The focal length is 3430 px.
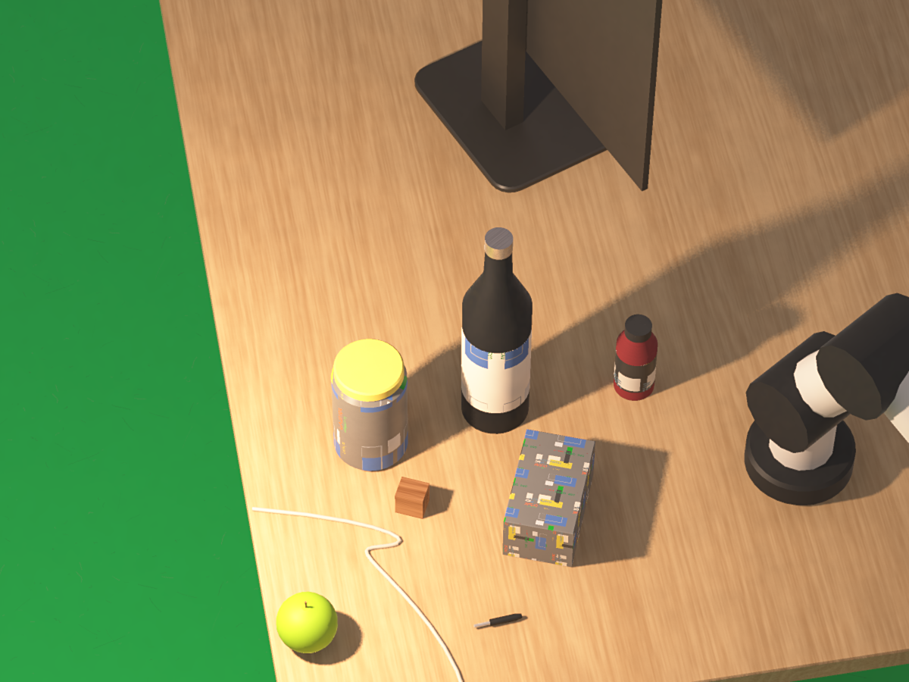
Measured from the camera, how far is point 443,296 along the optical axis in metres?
3.931

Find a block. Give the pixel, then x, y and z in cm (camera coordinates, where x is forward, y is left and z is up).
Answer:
(412,497), at (372.5, 4.6, -17.0)

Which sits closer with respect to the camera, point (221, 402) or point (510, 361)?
point (510, 361)

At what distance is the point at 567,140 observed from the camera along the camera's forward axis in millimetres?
4060

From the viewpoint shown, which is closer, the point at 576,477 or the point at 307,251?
the point at 576,477

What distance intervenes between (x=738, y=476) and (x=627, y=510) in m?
0.132

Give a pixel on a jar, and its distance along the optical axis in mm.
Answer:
(370, 405), 3683 mm

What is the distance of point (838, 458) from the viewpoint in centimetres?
375.5

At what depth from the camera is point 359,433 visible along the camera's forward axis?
146.61 inches

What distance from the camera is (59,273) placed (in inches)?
200.00

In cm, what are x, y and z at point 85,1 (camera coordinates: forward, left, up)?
(540.6, 58.1, 53.4)

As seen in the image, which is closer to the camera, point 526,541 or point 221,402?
point 526,541

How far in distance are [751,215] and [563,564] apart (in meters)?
0.539

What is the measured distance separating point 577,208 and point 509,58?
194mm

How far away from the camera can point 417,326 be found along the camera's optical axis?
3905 millimetres

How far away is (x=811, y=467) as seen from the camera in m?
3.742

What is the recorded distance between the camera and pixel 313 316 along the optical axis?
12.839ft

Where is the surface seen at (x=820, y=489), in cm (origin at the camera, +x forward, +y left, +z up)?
(373.5, -39.9, -16.1)

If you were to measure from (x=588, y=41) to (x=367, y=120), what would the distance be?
1.275 feet
